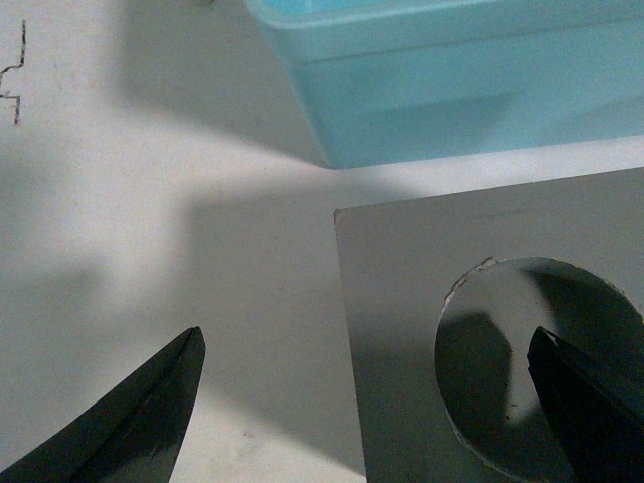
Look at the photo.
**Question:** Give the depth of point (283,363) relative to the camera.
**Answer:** 17.8 cm

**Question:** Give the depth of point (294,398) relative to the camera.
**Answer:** 17.4 cm

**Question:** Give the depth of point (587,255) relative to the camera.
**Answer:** 9.7 cm

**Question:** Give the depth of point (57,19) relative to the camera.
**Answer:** 24.1 cm

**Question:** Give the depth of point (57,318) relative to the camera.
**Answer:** 19.4 cm

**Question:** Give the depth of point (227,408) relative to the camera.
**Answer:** 17.5 cm

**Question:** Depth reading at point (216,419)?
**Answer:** 17.5 cm

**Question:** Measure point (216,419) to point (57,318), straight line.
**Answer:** 9.4 cm

